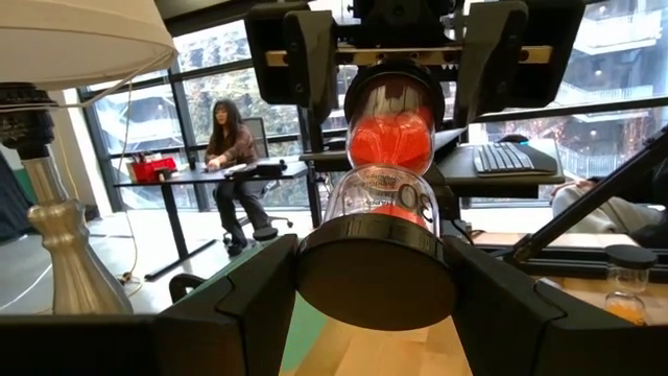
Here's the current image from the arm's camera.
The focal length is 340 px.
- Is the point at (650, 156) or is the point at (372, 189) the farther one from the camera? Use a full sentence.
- Between the point at (372, 189) and the point at (650, 156), the one that lies farther from the camera is the point at (650, 156).
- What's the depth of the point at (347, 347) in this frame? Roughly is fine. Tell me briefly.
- The camera depth at the point at (347, 347) is 44 centimetres.
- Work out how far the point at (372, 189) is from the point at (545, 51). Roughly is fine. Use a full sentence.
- The estimated distance from the point at (545, 51) to the point at (372, 189) is 16 centimetres.
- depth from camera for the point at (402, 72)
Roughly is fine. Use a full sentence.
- Seen from the camera, the point at (402, 72) lies at a depth of 14 centimetres.
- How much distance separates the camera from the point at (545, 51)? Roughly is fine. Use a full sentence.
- The range from the camera to the point at (545, 51) is 19 centimetres.
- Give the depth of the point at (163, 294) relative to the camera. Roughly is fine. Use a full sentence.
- The distance between the lens and the point at (163, 294) is 243 centimetres.
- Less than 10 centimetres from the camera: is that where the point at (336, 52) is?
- no
